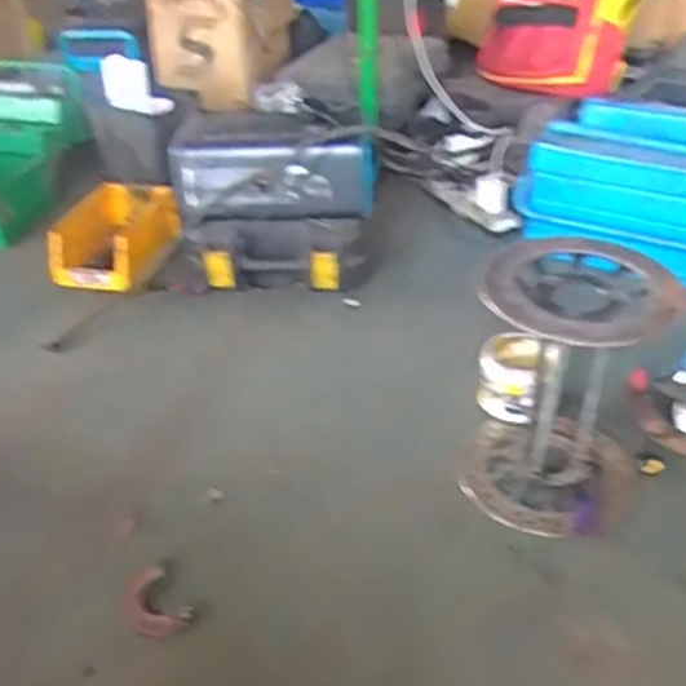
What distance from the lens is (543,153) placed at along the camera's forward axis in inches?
55.45

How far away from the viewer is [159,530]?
952mm

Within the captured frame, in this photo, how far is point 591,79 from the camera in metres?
1.752

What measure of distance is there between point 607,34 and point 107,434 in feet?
4.250

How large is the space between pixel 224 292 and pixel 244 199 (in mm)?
161

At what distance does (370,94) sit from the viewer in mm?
1614

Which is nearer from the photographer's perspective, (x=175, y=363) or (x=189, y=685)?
(x=189, y=685)

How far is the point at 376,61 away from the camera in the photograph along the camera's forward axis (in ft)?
5.237

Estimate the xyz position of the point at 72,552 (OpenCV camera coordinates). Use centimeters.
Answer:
(-31.5, 24.4, 94.3)

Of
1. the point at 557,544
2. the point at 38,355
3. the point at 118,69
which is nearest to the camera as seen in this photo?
the point at 557,544

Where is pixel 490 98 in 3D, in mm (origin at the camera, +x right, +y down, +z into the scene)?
(323, -535, 1780)

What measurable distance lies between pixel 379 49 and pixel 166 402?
79.3cm

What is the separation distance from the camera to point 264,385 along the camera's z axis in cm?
133.9

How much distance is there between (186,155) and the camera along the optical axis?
1.282 meters

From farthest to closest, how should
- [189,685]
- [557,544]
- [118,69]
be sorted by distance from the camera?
[118,69]
[557,544]
[189,685]

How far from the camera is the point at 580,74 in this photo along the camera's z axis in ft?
5.809

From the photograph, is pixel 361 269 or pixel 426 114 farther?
pixel 426 114

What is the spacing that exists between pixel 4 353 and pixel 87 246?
24.3cm

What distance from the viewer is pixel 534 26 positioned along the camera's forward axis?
176.3cm

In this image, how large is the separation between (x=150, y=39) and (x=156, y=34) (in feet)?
0.110

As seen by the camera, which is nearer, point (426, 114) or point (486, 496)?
point (486, 496)

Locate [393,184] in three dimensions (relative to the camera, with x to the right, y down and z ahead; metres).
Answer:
(0.104, -0.328, 1.677)

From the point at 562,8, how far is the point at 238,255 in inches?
39.69
